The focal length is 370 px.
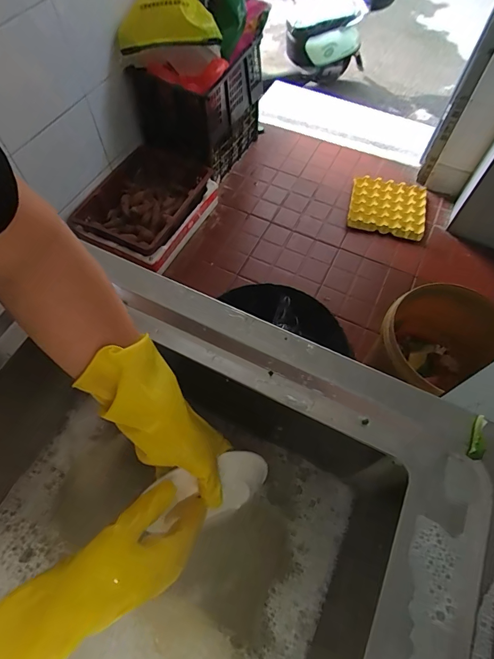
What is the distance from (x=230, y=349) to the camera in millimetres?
399

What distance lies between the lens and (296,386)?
38.3 cm

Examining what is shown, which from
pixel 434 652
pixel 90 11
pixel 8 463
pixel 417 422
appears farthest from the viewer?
pixel 90 11

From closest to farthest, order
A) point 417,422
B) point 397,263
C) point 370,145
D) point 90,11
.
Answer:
1. point 417,422
2. point 90,11
3. point 397,263
4. point 370,145

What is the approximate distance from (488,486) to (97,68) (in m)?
1.47

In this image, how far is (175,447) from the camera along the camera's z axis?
1.230 ft

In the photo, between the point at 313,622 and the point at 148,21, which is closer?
the point at 313,622

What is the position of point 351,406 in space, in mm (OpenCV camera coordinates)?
(105, 78, 375)

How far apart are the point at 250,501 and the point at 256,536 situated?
42 millimetres

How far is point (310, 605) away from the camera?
444 mm

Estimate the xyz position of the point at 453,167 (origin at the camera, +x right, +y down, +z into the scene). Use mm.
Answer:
(861, -677, 1564)

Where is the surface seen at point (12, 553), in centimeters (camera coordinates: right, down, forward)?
(-29.1, 27.8, 46.5)

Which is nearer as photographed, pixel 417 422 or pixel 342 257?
pixel 417 422

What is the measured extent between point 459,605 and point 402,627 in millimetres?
51

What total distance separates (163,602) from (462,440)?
1.278 ft

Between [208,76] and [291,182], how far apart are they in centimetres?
55.5

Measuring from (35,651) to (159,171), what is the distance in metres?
1.46

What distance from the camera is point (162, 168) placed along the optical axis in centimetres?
144.5

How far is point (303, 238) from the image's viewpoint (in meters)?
1.47

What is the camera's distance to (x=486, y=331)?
1.02 meters

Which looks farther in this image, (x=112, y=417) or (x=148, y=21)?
(x=148, y=21)

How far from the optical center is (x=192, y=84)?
1.18 m

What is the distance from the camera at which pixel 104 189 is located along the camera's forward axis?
1378 millimetres
